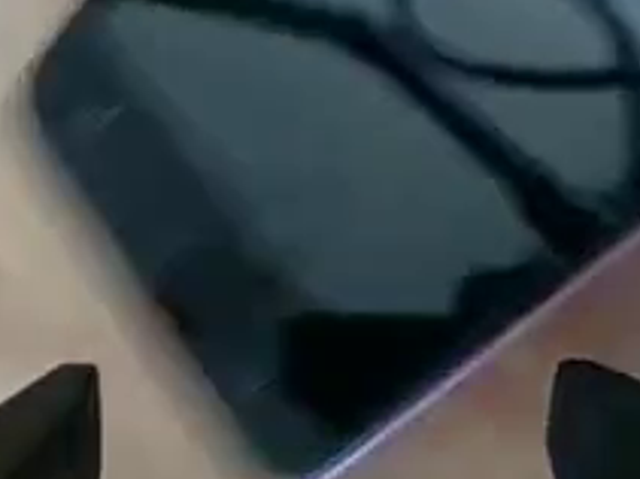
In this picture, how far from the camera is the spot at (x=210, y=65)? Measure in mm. Around 139 mm.
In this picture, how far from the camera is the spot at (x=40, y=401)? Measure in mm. Around 88 mm.
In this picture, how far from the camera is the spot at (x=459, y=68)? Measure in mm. Around 122 mm.
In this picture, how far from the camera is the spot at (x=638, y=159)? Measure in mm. Around 113 mm.
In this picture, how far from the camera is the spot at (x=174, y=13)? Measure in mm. Around 142 mm.
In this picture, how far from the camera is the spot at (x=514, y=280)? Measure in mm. Around 120 mm.
